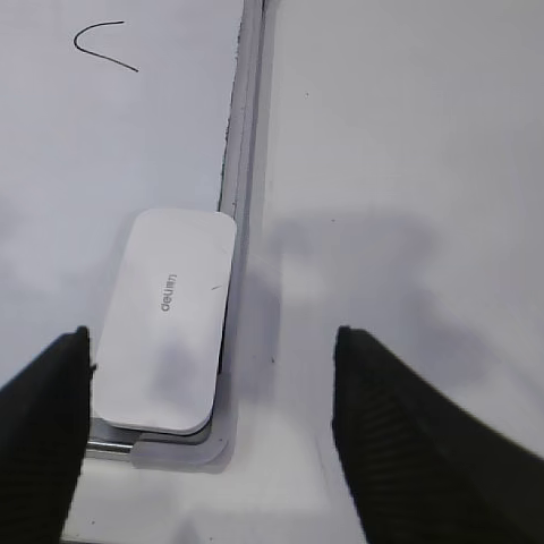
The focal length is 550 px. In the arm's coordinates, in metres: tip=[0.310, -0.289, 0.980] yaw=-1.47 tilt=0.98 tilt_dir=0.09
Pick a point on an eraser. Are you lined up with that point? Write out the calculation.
Eraser: pixel (166, 321)
Where the gripper would land if lowered vertically: (200, 495)
Gap right in the image: about -0.017 m
Gap up in the image: about 0.079 m
Image right, in the arm's axes = (cos(yaw), sin(yaw)) = (cos(-1.47), sin(-1.47)) = (0.101, -0.995)
Image up, in the arm's axes = (-sin(yaw), cos(yaw)) = (0.995, 0.101)
Move = gap right * image right + gap up * image up = -0.017 * (0.101, -0.995) + 0.079 * (0.995, 0.101) = (0.077, 0.025) m
Goal = tip + move = (0.310, -0.289) + (0.077, 0.025) = (0.387, -0.264) m
Length of the move = sqrt(0.077^2 + 0.025^2) = 0.081 m
Lined up (within 0.02 m)? 0.081 >= 0.02, so no
